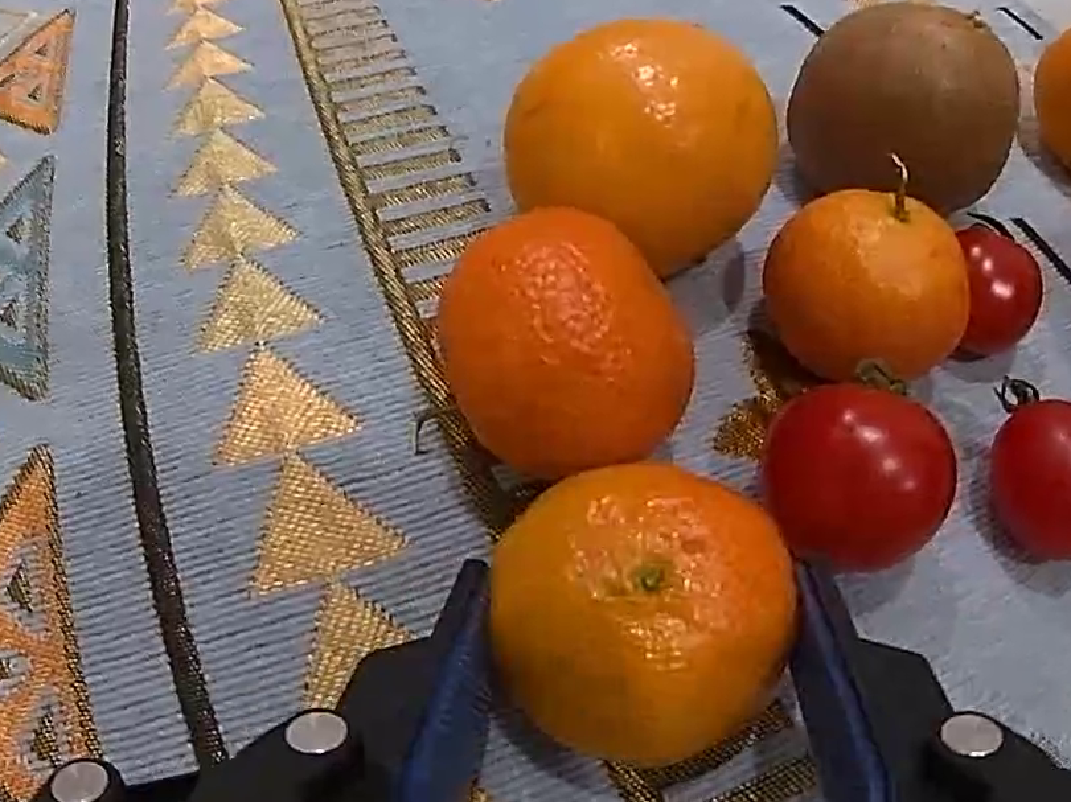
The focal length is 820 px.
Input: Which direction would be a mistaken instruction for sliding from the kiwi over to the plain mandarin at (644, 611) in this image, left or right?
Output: Right.
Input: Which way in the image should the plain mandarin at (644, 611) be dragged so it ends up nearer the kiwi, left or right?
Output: Right.
